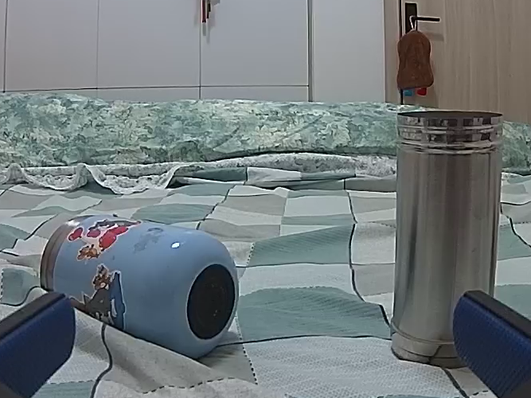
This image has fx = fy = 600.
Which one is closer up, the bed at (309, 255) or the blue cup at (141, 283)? The blue cup.
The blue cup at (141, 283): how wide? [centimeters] 7.0 centimeters.
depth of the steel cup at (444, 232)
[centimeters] 32.4 centimeters.
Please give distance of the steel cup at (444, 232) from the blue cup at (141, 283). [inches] 6.9 inches.
